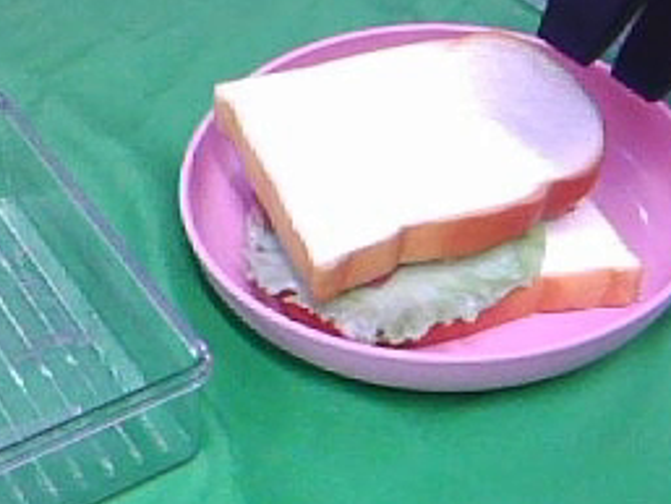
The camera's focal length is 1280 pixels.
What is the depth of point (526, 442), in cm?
46.2
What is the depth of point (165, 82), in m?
0.616
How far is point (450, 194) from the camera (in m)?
0.477
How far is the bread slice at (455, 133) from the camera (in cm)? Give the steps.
Real size ~ 14.1 cm
Endpoints: (256, 197), (585, 92)
Apparent size = sqrt((585 - 256)**2 + (197 - 92)**2) = 345 px
Depth = focal length * real size / apparent size = 1280 * 14.1 / 345 = 52.3 cm
